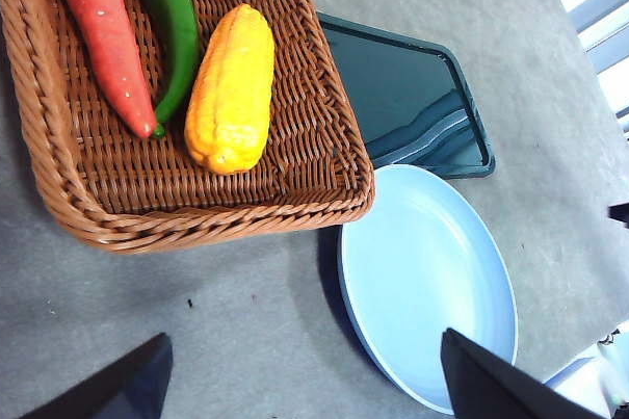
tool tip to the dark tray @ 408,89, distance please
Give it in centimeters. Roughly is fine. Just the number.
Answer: 42
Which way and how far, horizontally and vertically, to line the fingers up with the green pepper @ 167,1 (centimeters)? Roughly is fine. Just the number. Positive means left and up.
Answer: 9, 10
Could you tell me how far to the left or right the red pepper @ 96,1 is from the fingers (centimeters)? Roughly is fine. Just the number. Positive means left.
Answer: 12
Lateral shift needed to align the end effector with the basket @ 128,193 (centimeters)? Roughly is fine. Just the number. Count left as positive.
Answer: 10
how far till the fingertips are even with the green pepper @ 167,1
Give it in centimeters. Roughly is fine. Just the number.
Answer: 22
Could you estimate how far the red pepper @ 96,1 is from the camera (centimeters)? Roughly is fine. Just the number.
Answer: 26
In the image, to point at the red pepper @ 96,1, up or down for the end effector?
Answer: up
